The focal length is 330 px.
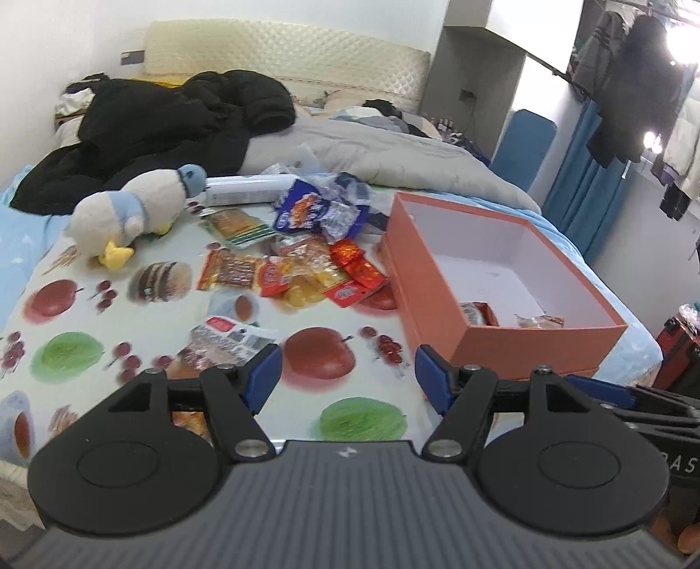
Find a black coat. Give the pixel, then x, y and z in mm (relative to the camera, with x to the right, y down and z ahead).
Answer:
[175,123], at (-392, -341, 602)

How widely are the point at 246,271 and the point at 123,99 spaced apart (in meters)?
0.542

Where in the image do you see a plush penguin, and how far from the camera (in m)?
[140,210], 0.412 m

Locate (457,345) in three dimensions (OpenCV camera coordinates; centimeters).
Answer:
(10.4, 6.8, 30.0)

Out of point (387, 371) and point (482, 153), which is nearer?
point (387, 371)

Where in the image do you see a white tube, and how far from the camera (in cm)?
[245,188], 60.8 cm

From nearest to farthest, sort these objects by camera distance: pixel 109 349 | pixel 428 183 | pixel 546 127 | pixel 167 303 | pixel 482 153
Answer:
pixel 109 349 → pixel 167 303 → pixel 428 183 → pixel 546 127 → pixel 482 153

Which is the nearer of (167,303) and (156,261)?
(167,303)

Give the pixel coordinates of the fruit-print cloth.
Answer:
(350, 414)

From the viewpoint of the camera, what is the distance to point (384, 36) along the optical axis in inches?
65.94

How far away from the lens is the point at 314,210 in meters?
0.578

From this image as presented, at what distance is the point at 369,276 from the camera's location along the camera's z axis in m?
0.517

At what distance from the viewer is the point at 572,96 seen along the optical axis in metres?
1.649

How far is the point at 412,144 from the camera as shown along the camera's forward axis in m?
1.134

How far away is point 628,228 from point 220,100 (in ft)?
8.140

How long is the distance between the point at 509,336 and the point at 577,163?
2.384 m

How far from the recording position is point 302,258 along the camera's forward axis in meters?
0.525

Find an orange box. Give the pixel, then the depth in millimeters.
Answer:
(543,339), 311 millimeters

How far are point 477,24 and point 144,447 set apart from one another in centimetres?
208.8

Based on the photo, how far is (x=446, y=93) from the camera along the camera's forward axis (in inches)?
75.95

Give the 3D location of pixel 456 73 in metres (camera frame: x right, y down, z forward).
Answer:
(0.729, -1.379, 1.845)

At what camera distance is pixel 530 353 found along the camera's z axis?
0.323 meters
